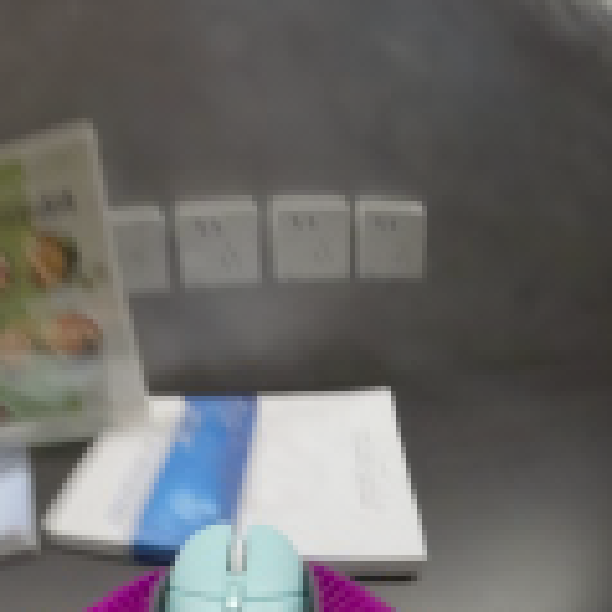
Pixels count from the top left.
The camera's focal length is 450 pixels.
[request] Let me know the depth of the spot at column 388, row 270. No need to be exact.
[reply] 22 inches
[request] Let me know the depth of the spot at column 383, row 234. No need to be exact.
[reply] 21 inches
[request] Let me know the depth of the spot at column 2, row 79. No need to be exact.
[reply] 15 inches
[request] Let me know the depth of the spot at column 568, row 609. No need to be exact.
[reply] 9 inches
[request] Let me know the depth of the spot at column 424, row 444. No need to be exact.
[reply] 18 inches
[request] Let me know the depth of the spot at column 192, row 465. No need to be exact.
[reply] 15 inches
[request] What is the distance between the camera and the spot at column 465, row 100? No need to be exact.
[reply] 20 inches
